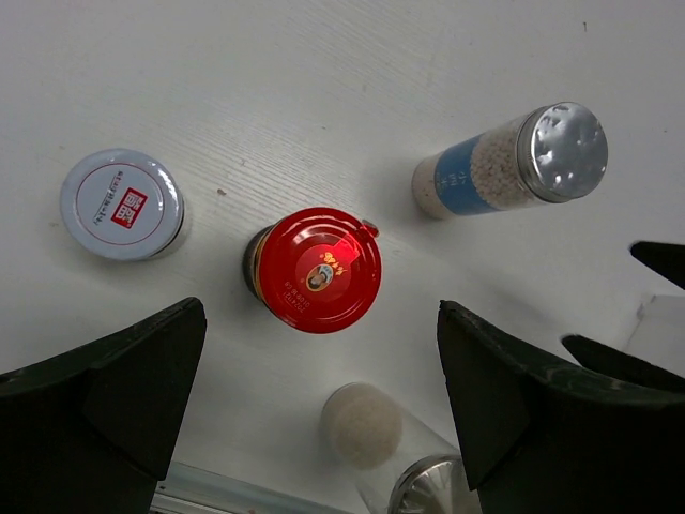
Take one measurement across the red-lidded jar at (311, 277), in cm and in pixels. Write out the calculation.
True size ≈ 6.3 cm
Opposite edges: (311, 208), (311, 332)
Size in pixels = 332 − 208 = 124 px
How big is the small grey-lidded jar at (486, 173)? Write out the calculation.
True size ≈ 15.2 cm
Opposite edges: (415, 194), (606, 139)
Size in pixels = √((606 − 415)² + (194 − 139)²) = 199 px
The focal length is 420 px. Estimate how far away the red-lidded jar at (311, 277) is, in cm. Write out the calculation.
Distance from the camera = focal length × true size ÷ size in pixels = 420 × 6.3 ÷ 124 = 21.3 cm
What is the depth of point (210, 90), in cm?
32.7
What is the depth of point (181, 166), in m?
0.321
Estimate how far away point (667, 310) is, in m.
0.432
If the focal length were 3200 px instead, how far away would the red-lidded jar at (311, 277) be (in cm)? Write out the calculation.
Distance from the camera = focal length × true size ÷ size in pixels = 3200 × 6.3 ÷ 124 = 162.6 cm
